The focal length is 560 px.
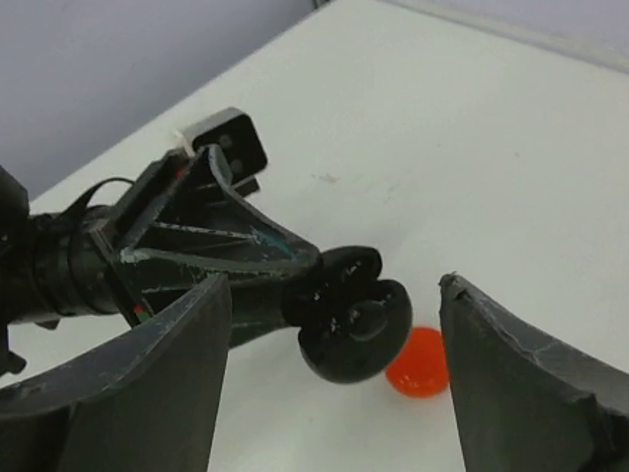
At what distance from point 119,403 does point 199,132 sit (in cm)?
27.2

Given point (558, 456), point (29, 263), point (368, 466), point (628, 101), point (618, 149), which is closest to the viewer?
point (558, 456)

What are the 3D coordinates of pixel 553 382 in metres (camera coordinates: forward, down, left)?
(0.078, 0.021, -0.034)

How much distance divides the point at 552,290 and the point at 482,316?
12.18 inches

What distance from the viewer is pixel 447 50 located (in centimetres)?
61.1

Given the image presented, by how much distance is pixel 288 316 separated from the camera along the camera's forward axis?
8.88 inches

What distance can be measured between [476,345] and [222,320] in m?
0.062

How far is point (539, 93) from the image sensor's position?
525mm

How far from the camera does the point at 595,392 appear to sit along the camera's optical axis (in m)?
0.072

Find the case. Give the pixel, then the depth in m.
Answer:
(354, 312), 0.219 m

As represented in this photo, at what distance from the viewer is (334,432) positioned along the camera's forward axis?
0.366 m

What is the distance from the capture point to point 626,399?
0.222 ft

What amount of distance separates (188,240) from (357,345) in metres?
0.087

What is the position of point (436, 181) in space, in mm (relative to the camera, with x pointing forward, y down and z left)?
(486, -48, -107)

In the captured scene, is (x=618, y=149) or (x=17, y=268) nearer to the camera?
(x=17, y=268)

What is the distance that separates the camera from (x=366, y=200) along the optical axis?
1.624 feet

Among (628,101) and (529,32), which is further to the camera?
(529,32)

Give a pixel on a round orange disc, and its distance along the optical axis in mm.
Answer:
(419, 362), 361 mm

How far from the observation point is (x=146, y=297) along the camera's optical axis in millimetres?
240
